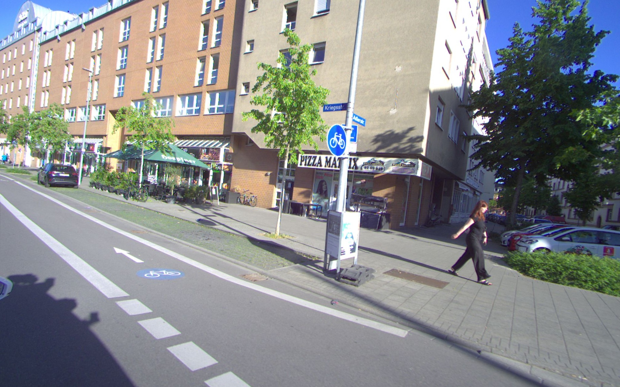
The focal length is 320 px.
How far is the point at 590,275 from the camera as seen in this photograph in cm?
782

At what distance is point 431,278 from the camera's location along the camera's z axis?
7.01 metres

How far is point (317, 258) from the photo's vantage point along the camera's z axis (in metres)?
8.04

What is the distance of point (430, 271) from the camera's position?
7630mm

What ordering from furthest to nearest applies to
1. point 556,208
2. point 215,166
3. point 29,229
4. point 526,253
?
point 556,208
point 215,166
point 526,253
point 29,229

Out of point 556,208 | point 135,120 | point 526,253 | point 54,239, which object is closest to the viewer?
point 54,239

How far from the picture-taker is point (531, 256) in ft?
31.6

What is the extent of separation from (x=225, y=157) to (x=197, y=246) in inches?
675

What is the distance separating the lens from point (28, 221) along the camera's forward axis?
29.5 ft

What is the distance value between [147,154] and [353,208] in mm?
12857

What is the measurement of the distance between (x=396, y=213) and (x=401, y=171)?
2.77 metres

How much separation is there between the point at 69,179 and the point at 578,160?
87.8 ft

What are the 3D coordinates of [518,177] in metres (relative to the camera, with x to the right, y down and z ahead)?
(13.61, -1.54, 21.00)

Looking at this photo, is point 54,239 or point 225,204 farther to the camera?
point 225,204

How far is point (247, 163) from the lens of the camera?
75.0 feet

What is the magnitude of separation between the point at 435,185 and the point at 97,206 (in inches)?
915

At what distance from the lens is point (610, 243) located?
11.5 metres

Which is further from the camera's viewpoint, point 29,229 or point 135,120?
point 135,120

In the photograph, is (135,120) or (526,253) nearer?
(526,253)

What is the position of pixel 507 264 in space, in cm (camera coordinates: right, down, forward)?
(604, 186, 980)

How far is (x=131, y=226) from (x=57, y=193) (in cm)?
1220

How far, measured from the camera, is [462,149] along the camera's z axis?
951 inches

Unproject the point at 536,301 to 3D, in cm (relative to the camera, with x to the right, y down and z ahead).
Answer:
(426, 180, 605)
